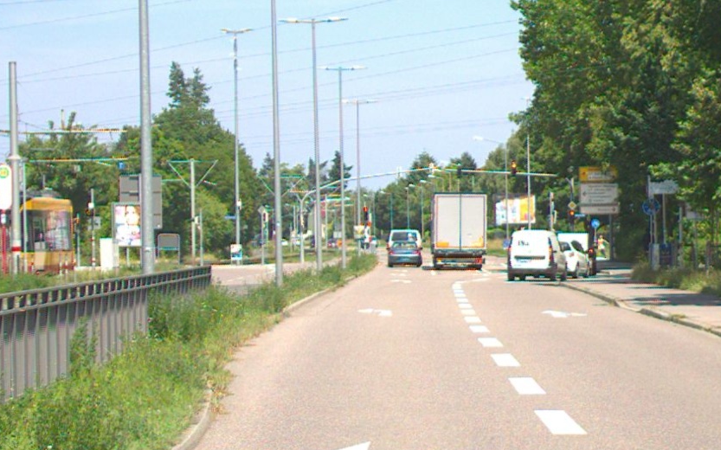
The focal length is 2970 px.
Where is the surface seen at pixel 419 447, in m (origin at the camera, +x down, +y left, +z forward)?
(1.56, -0.41, 20.83)

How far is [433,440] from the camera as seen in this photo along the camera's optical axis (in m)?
21.3

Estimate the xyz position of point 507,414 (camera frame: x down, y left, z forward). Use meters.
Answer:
(1.59, -1.24, 25.02)

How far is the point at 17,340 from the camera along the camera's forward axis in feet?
72.8

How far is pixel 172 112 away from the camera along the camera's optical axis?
4185 centimetres

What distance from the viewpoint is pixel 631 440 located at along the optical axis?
2160 centimetres

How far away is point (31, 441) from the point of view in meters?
18.7

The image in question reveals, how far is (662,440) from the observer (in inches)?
839

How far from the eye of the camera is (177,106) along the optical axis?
42027mm

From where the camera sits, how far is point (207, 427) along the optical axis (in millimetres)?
21058

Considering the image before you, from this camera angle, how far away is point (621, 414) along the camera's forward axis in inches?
983
